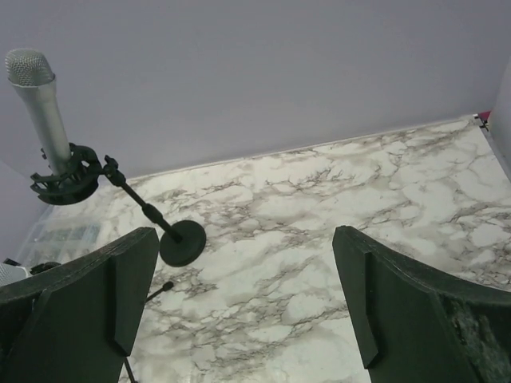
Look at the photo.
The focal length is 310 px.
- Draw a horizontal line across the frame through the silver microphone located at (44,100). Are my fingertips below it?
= yes
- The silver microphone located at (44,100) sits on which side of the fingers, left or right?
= left
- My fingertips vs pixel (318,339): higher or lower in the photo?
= higher
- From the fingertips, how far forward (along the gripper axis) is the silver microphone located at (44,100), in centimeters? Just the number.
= 25.8
